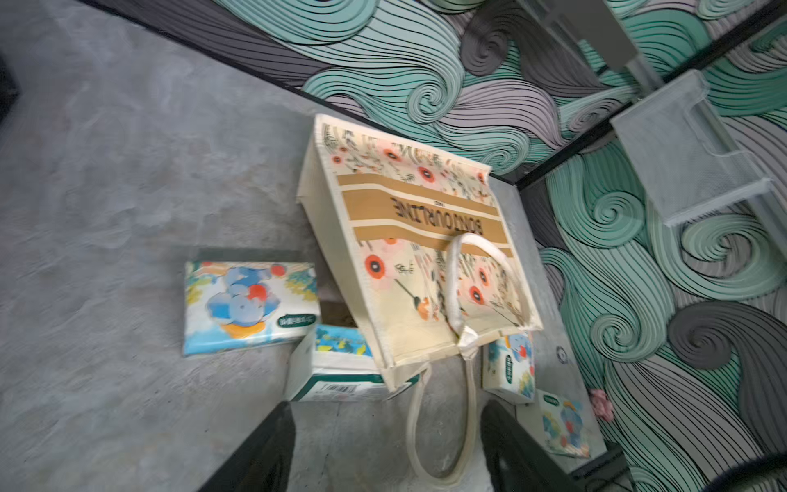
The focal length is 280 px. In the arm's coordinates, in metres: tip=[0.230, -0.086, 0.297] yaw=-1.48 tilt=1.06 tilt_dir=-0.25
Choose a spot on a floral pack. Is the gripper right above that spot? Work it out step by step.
Floral pack: pixel (251, 306)
Where the gripper would land: (258, 409)
Gap right in the image ~ -0.035 m
Gap up in the image ~ 0.094 m
Image right, in the arm's axes = (cos(yaw), sin(yaw)) = (cos(-1.48), sin(-1.48)) = (0.091, -0.996)
Image up, in the arm's axes = (-sin(yaw), cos(yaw)) = (0.996, 0.091)
Move = gap right * image right + gap up * image up = -0.035 * (0.091, -0.996) + 0.094 * (0.996, 0.091) = (0.090, 0.043) m
Goal = tip + move = (0.230, -0.086) + (0.090, 0.043) = (0.320, -0.043) m
Distance to move = sqrt(0.090**2 + 0.043**2) = 0.100 m
Lined up (within 0.02 m)? 0.100 >= 0.02, so no
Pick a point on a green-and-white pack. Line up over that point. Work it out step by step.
Green-and-white pack: pixel (336, 374)
Where the gripper would land: (258, 409)
Gap right in the image ~ 0.059 m
Gap up in the image ~ 0.031 m
Image right, in the arm's axes = (cos(yaw), sin(yaw)) = (cos(-1.48), sin(-1.48)) = (0.091, -0.996)
Image up, in the arm's axes = (-sin(yaw), cos(yaw)) = (0.996, 0.091)
Move = gap right * image right + gap up * image up = 0.059 * (0.091, -0.996) + 0.031 * (0.996, 0.091) = (0.036, -0.056) m
Goal = tip + move = (0.230, -0.086) + (0.036, -0.056) = (0.266, -0.142) m
Distance to move = sqrt(0.036**2 + (-0.056)**2) = 0.067 m
Lined up to begin with (within 0.02 m)? 0.067 >= 0.02, so no
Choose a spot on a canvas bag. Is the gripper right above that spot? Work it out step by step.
Canvas bag: pixel (425, 222)
Where the gripper would land: (258, 409)
Gap right in the image ~ 0.156 m
Gap up in the image ~ 0.219 m
Image right, in the arm's axes = (cos(yaw), sin(yaw)) = (cos(-1.48), sin(-1.48)) = (0.091, -0.996)
Image up, in the arm's axes = (-sin(yaw), cos(yaw)) = (0.996, 0.091)
Move = gap right * image right + gap up * image up = 0.156 * (0.091, -0.996) + 0.219 * (0.996, 0.091) = (0.232, -0.135) m
Goal = tip + move = (0.230, -0.086) + (0.232, -0.135) = (0.462, -0.221) m
Distance to move = sqrt(0.232**2 + (-0.135)**2) = 0.268 m
Lined up (within 0.02 m)? 0.268 >= 0.02, so no
